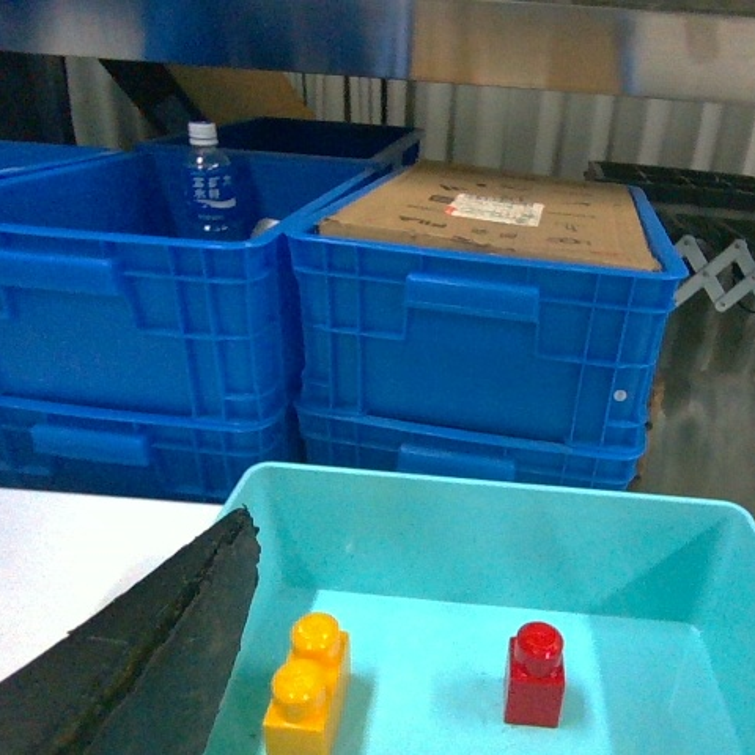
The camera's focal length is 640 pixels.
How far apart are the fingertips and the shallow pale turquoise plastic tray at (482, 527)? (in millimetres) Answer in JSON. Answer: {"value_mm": 317}
